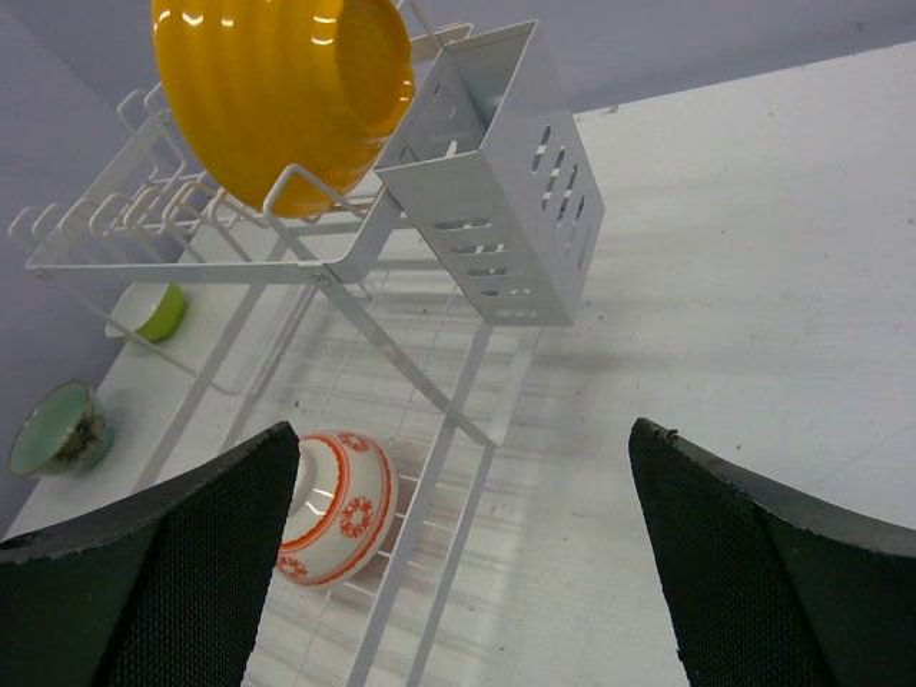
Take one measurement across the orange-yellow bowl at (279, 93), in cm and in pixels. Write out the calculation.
Actual size ~ 9.1 cm
Edges: (169, 105), (408, 105)
Size in pixels = 408 - 169 = 239 px
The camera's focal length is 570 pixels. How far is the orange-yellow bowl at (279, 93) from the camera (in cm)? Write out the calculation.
Distance from the camera = focal length * actual size / size in pixels = 570 * 9.1 / 239 = 21.7 cm
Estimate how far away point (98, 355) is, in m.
0.832
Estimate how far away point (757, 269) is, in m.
0.411
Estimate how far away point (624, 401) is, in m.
0.402
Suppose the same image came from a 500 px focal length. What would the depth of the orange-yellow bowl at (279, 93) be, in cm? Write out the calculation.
Distance from the camera = focal length * actual size / size in pixels = 500 * 9.1 / 239 = 19.0 cm
